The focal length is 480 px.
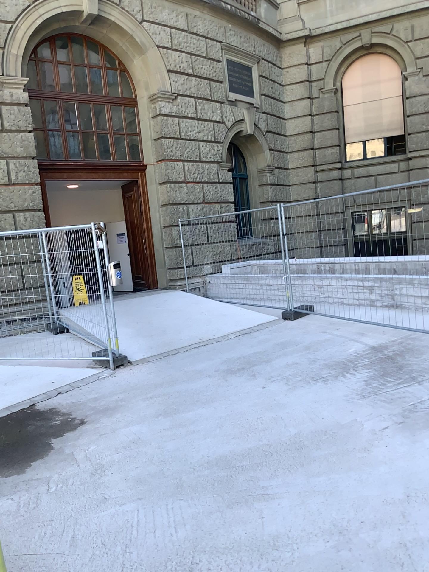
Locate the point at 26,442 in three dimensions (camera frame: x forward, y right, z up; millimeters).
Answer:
(4246, -1669, -1454)

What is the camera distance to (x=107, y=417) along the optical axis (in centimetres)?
459

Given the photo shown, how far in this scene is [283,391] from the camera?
4.76m

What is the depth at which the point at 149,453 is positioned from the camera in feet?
12.2

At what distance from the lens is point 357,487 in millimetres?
2896

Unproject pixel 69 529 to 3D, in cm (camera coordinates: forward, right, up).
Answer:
(284, -86, -149)

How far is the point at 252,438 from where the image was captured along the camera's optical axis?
3781 mm

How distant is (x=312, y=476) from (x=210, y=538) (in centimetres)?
85

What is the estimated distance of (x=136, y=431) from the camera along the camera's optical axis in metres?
4.19

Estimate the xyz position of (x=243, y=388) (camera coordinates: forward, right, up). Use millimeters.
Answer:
(4984, 315, -1144)

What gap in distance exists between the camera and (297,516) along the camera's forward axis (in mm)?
2678

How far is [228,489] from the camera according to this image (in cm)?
305

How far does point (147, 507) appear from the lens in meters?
2.96

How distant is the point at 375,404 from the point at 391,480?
4.02 feet
